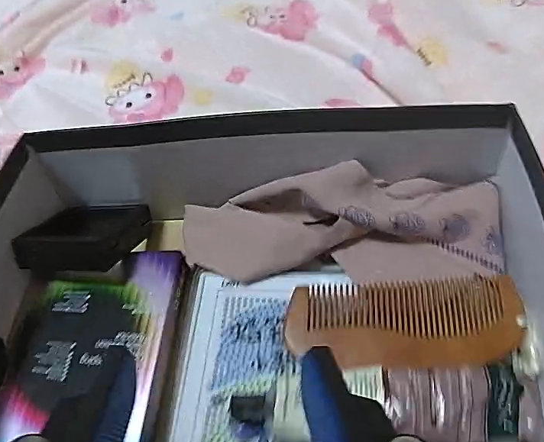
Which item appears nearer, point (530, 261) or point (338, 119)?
point (530, 261)

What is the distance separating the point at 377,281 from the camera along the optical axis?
0.236m

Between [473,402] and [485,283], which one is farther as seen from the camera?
[485,283]

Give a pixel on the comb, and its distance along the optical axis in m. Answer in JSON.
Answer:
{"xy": [406, 319], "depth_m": 0.218}

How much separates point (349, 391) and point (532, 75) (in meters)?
0.327

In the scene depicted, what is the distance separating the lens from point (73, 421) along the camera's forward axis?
8.1 cm

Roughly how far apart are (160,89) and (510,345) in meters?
0.343

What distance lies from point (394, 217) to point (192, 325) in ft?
0.395

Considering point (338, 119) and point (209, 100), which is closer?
point (338, 119)

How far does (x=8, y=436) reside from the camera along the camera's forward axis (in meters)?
0.203

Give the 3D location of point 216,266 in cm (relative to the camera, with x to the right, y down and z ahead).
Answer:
(-3.1, 2.5, 25.9)

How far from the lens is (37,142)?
26.5 centimetres

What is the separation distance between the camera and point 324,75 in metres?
0.381

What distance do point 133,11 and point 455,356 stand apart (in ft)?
1.634

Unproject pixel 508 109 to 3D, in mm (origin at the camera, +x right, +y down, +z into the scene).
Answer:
(127, -59, 224)

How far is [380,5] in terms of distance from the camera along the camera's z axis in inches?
15.82

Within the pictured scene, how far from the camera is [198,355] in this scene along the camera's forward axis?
0.756 ft

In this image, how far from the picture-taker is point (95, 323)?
0.243 meters
